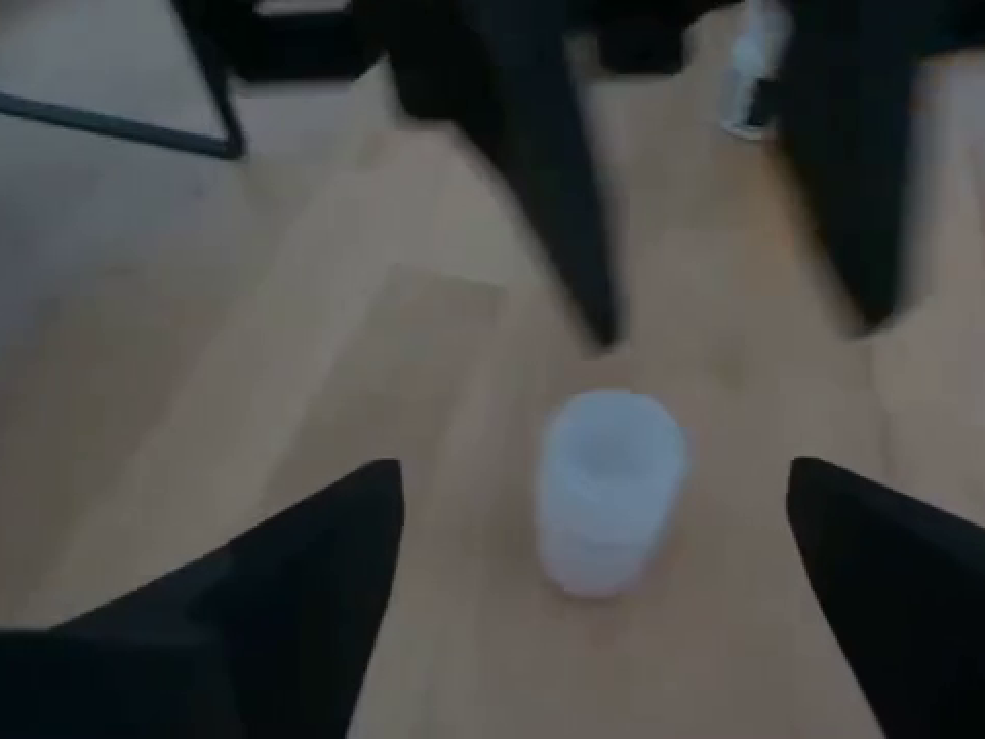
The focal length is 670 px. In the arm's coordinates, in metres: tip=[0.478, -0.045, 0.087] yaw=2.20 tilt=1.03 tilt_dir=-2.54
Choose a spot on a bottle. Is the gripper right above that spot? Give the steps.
Bottle: pixel (608, 493)
Where the gripper would land: (561, 655)
Gap right in the picture ~ 0.008 m
Gap up in the picture ~ 0.019 m
Picture right, in the arm's axes = (cos(yaw), sin(yaw)) = (cos(2.20), sin(2.20)) = (-0.589, 0.808)
Picture up, in the arm's axes = (-sin(yaw), cos(yaw)) = (-0.808, -0.589)
Move = gap right * picture right + gap up * picture up = 0.008 * (-0.589, 0.808) + 0.019 * (-0.808, -0.589) = (-0.020, -0.005) m
New position = tip + move = (0.478, -0.045) + (-0.020, -0.005) = (0.458, -0.050) m
Distance to move = sqrt((-0.020)**2 + (-0.005)**2) = 0.021 m
Lined up (within 0.02 m)? 0.021 >= 0.02, so no
